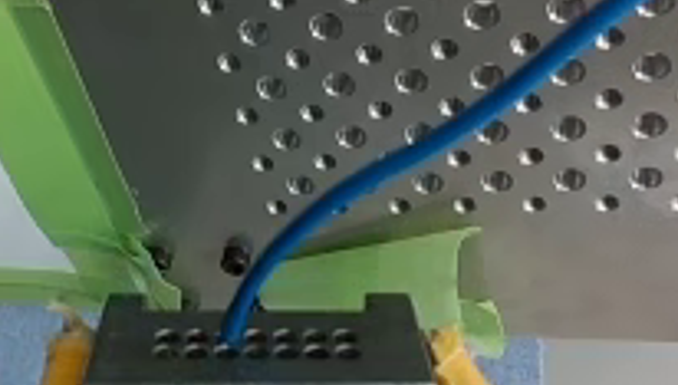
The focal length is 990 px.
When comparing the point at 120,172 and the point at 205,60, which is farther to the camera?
the point at 120,172

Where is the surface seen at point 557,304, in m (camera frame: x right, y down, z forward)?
(0.074, 0.038, 0.346)

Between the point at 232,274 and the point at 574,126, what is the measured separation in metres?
0.13

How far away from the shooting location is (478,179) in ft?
1.01

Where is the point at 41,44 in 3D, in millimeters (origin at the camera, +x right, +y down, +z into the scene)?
(-90, -45, 293)

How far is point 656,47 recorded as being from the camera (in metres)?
0.26

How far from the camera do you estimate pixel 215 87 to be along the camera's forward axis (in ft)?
0.97

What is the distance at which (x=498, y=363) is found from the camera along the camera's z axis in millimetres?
441

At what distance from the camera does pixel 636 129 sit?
0.937 feet

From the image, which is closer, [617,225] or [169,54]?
[169,54]

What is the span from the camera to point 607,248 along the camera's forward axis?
0.32 metres

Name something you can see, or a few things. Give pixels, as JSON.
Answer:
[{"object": "blue cable", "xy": [538, 67]}]

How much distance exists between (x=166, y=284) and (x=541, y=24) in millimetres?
178

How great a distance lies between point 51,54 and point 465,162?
130mm

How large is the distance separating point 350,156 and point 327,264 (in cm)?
5.4

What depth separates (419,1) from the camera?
26.2 centimetres

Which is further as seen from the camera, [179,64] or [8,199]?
[8,199]

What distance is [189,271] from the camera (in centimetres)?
36.5
